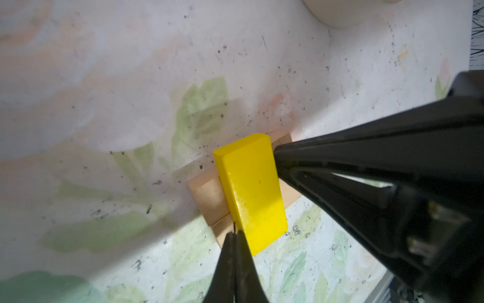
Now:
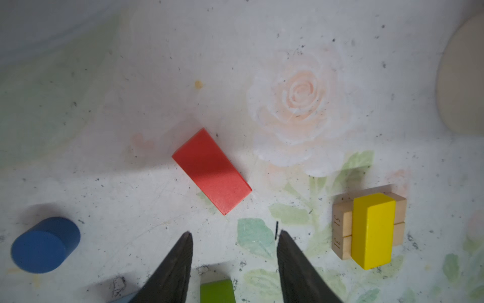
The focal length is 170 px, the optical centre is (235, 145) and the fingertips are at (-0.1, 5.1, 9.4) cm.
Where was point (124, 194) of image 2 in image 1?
out of view
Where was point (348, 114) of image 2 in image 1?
[141, 18]
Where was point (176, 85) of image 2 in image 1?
out of view
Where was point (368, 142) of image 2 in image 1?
[208, 63]
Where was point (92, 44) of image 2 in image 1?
out of view
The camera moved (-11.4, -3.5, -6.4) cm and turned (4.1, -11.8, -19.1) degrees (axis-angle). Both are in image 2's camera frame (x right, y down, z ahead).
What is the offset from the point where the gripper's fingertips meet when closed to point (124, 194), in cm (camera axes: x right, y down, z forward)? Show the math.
In image 1: out of view, so can't triangulate
Estimated depth ≈ 13.2 cm
Right of the camera ≈ -8.6 cm
Down from the camera ≈ 3.5 cm
Offset = (right, down, depth) - fingertips = (-8.6, 3.5, 13.2) - (-0.1, 5.1, 9.4) = (-8.5, -1.6, 3.8) cm
Between the fingers? no
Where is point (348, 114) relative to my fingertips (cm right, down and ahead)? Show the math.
In image 1: (141, 18)
Lens distortion: small
With the camera's turn undone = (141, 18) rotated by (-4.1, 11.8, 19.1) degrees = (224, 27)
Disparity in x = 224 - 348 = -124 px
Pixels from centre = 224 - 235 = -11 px
Depth = (focal length × move right - pixels from centre × move ahead) / disparity = (170 × (-11.4) - (-11) × (-6.4)) / (-124) = (-1938 - 70.4) / (-124) = -2008.4 / (-124) = 16.2 cm
Right of the camera ≈ 10.8 cm
Down from the camera ≈ -2.8 cm
Offset = (right, down, depth) - fingertips = (10.8, -2.8, 16.2) - (-0.1, 5.1, 9.4) = (10.9, -7.9, 6.8) cm
Between the fingers? no
